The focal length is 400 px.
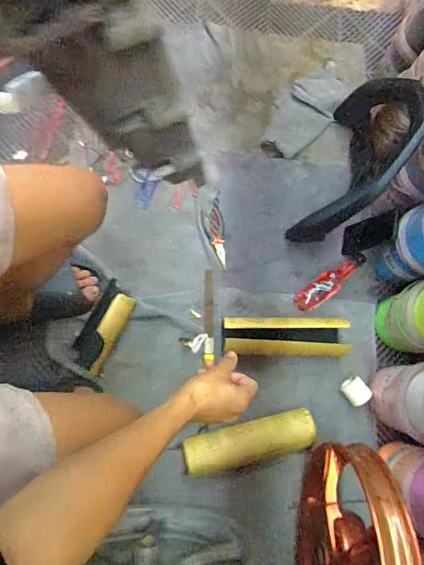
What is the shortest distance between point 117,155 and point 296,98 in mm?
484

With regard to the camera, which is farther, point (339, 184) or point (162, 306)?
point (339, 184)

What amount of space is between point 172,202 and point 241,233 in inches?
7.34

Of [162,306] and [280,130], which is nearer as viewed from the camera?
[162,306]

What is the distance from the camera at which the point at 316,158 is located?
1.041 m

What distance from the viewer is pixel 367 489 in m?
0.640

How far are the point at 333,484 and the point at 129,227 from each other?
687 millimetres

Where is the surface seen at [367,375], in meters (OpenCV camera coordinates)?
(0.354, 0.213, 0.922)

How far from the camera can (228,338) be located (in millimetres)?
891

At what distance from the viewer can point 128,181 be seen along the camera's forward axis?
100.7cm

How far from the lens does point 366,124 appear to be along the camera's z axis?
995 millimetres

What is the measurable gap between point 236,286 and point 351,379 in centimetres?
33.9

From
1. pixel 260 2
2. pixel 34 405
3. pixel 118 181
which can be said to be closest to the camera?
pixel 34 405

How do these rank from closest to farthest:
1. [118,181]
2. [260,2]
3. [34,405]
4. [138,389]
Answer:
1. [34,405]
2. [138,389]
3. [118,181]
4. [260,2]

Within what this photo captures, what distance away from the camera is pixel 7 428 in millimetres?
436

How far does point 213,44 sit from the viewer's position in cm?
106.7

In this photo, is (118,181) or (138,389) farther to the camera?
(118,181)

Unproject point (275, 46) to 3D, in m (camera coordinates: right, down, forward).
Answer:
(0.168, -0.628, 1.075)

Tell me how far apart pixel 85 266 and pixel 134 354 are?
0.768 feet

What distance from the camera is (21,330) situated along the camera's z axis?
35.63 inches

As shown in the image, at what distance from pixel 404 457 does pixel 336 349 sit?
25.8 cm

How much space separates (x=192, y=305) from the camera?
0.955 meters

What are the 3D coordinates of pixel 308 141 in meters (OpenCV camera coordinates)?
(0.247, -0.362, 1.036)
